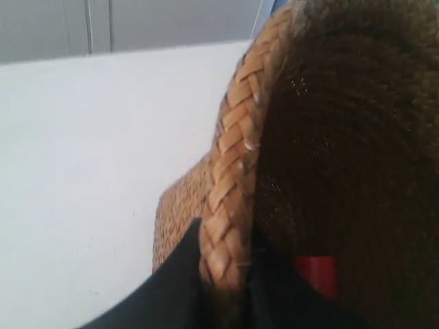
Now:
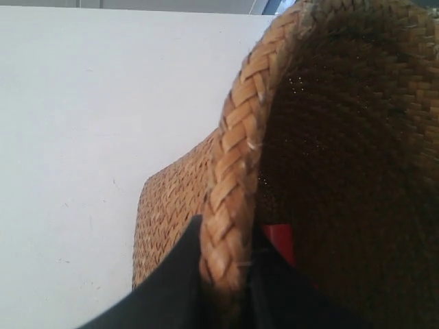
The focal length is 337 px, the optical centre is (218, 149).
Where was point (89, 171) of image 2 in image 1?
[109, 202]
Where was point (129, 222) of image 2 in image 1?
[149, 247]
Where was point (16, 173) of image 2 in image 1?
[44, 211]
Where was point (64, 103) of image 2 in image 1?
[82, 143]
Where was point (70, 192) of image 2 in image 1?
[93, 224]
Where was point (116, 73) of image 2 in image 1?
[127, 111]
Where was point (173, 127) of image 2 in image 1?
[183, 155]
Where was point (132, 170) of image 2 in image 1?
[148, 198]
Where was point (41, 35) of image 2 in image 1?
[58, 84]
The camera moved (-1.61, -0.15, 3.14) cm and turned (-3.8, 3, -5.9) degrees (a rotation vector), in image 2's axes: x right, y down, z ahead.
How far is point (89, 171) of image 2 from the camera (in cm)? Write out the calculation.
Same point in image 1: (109, 202)
Lens distortion: small
Without the rotation = (109, 202) rotated by (3.8, -3, 5.9) degrees = (86, 168)
Disparity in x = 86 - 89 = -3 px, too small to triangulate
Depth ~ 41.0 cm
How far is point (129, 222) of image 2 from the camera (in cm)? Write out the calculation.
Same point in image 1: (149, 247)
Lens distortion: small
Without the rotation = (149, 247) rotated by (3.8, -3, 5.9) degrees = (123, 216)
Disparity in x = 123 - 129 = -6 px, too small to triangulate
Depth ~ 38.5 cm
